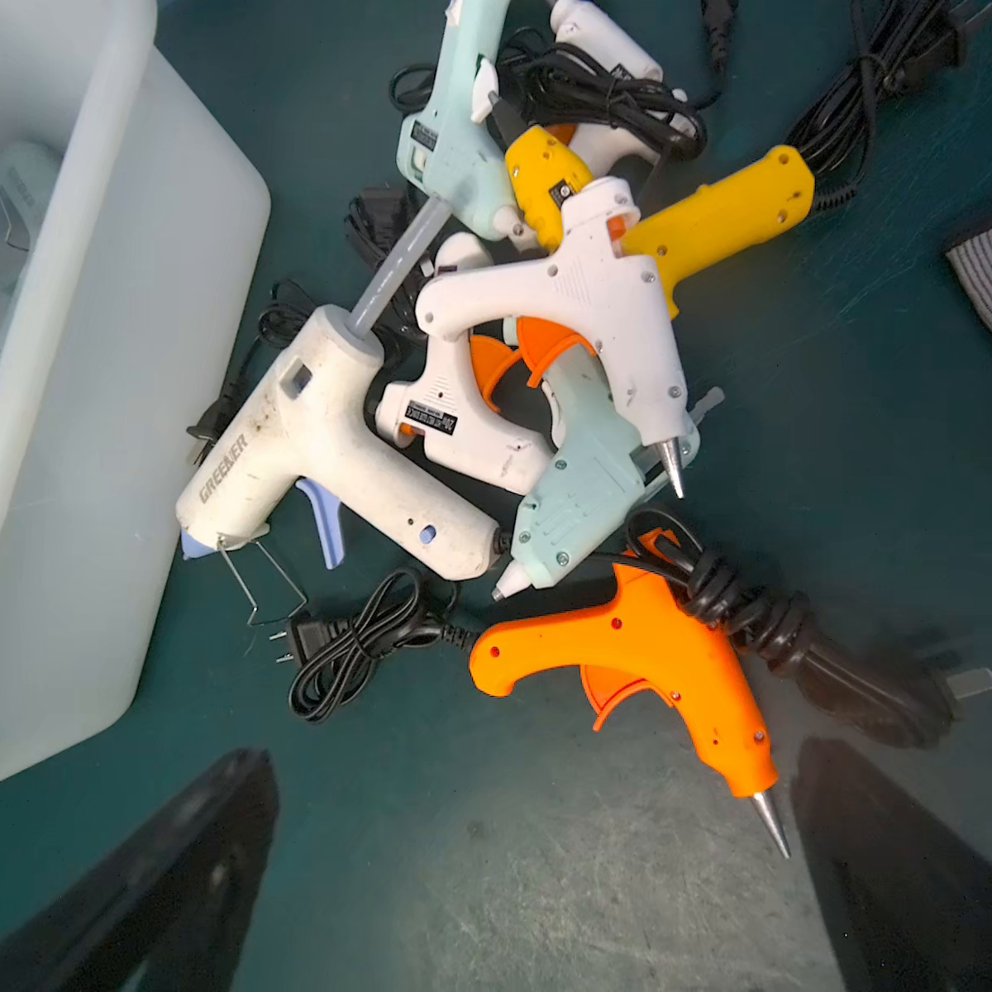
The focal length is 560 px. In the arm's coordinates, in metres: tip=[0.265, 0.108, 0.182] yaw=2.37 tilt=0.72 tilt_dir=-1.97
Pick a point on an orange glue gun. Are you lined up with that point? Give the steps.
Orange glue gun: at (636, 646)
Where the gripper would land if it went straight down: (636, 667)
Gap right in the image ≈ 0.001 m
Gap up in the image ≈ 0.009 m
Image right, in the arm's axes = (cos(yaw), sin(yaw)) = (cos(2.37), sin(2.37)) = (-0.717, 0.697)
Image up, in the arm's axes = (-sin(yaw), cos(yaw)) = (-0.697, -0.717)
Move = gap right × image right + gap up × image up = 0.001 × (-0.717, 0.697) + 0.009 × (-0.697, -0.717) = (-0.007, -0.006) m
New position = tip + move = (0.265, 0.108) + (-0.007, -0.006) = (0.258, 0.102) m
Length of the move = √((-0.007)² + (-0.006)²) = 0.009 m
Lined up (within 0.02 m)? 0.009 < 0.02, so yes
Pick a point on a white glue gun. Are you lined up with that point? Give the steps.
White glue gun: at (295, 431)
Where the gripper would land if it went straight down: (636, 667)
Gap right in the image ≈ -0.163 m
Gap up in the image ≈ 0.102 m
Image right, in the arm's axes = (cos(yaw), sin(yaw)) = (cos(2.37), sin(2.37)) = (-0.717, 0.697)
Image up, in the arm's axes = (-sin(yaw), cos(yaw)) = (-0.697, -0.717)
Move = gap right × image right + gap up × image up = -0.163 × (-0.717, 0.697) + 0.102 × (-0.697, -0.717) = (0.046, -0.187) m
New position = tip + move = (0.265, 0.108) + (0.046, -0.187) = (0.311, -0.079) m
Length of the move = √(0.046² + (-0.187)²) = 0.193 m
Lined up (within 0.02 m)? 0.193 ≥ 0.02, so no
